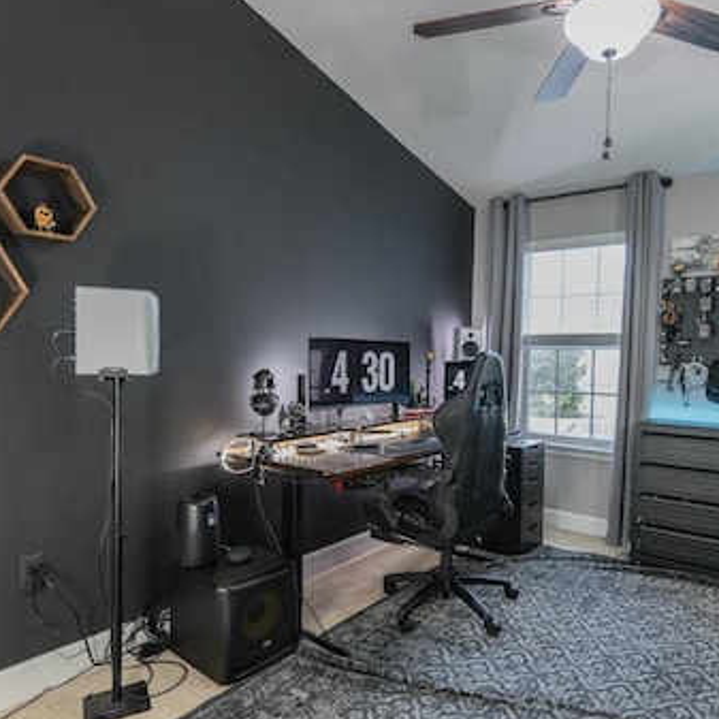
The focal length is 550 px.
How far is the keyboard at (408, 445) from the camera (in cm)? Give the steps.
Edges: (381, 452), (440, 441)
Actual size ≈ 29.3 cm
Size in pixels = √((440 − 381)² + (452 − 441)²) = 60 px
Distance = focal length × actual size ÷ size in pixels = 550 × 29.3 ÷ 60 = 268.6 cm
